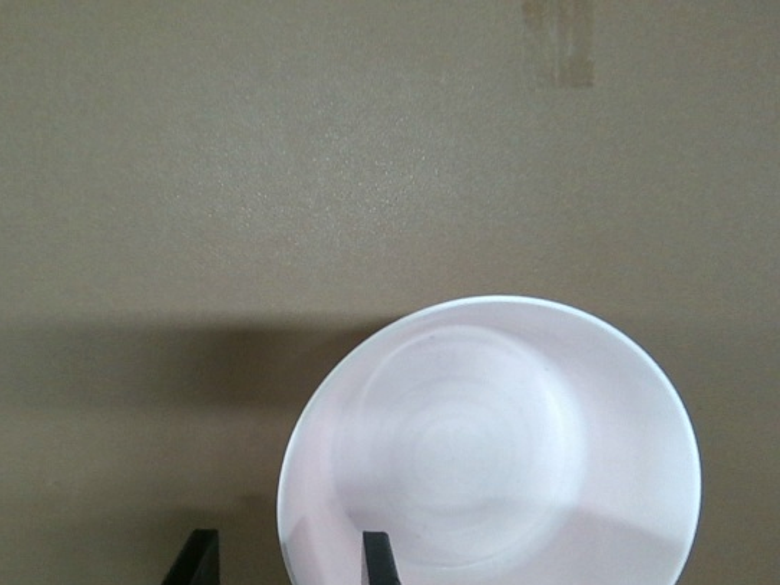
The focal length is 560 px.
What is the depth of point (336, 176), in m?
0.182
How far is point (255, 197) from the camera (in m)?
0.182
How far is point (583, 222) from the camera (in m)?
0.187
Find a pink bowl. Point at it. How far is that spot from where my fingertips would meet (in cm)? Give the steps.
Where the fingertips would meet: pixel (289, 561), depth ≈ 16.4 cm
Pink bowl: pixel (492, 459), depth ≈ 19.6 cm
Forward = object depth - fingertip depth = 19.6 - 16.4 = 3.2 cm
Right of the fingertips ≈ 7.0 cm
Down from the fingertips ≈ -2.4 cm
Total distance = sqrt(forward^2 + right^2 + down^2) = sqrt(3.2^2 + 7.0^2 + (-2.4)^2) = 8.1 cm
